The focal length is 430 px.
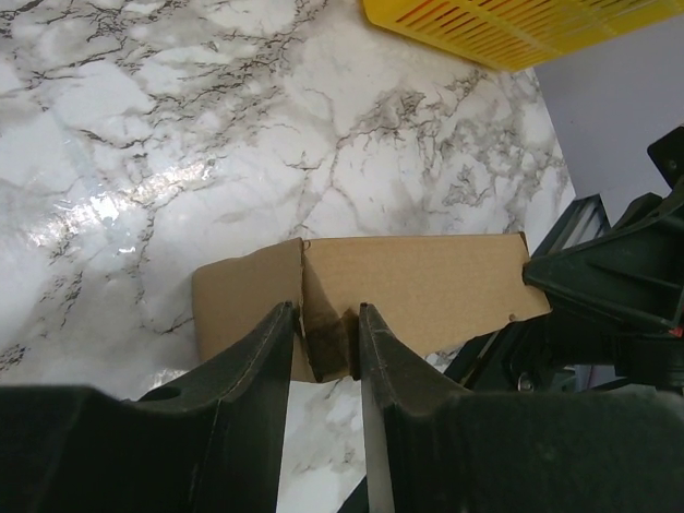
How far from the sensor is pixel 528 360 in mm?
423

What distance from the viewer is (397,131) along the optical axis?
35.1 cm

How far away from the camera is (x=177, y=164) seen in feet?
0.719

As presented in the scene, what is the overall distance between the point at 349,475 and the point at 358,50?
11.98 inches

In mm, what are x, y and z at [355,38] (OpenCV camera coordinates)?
(10, -169, 332)

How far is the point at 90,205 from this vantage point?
189 millimetres

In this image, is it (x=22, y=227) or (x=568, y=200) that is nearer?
(x=22, y=227)

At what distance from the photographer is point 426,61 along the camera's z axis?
1.304 feet

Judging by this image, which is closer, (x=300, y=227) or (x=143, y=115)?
(x=143, y=115)

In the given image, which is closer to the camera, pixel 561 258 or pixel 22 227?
pixel 22 227

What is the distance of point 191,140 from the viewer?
8.91 inches

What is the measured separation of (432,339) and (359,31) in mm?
267

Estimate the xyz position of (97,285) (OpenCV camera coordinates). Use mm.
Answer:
(-107, 13, 186)

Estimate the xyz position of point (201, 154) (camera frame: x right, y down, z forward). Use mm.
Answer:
(-75, -55, 229)

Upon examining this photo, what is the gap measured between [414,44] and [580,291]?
26.5cm

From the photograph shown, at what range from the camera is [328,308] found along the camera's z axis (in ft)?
0.485

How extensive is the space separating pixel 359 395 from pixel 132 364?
14.4 centimetres

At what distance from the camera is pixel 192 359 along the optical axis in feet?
0.686

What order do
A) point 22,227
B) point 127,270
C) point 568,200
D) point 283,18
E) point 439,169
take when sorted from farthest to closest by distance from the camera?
point 568,200 > point 439,169 > point 283,18 > point 127,270 > point 22,227

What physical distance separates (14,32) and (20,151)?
0.052 metres

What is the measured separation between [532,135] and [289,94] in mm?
390

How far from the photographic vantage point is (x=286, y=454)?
236 mm

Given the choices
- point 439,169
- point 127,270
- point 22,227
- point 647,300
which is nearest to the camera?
point 22,227
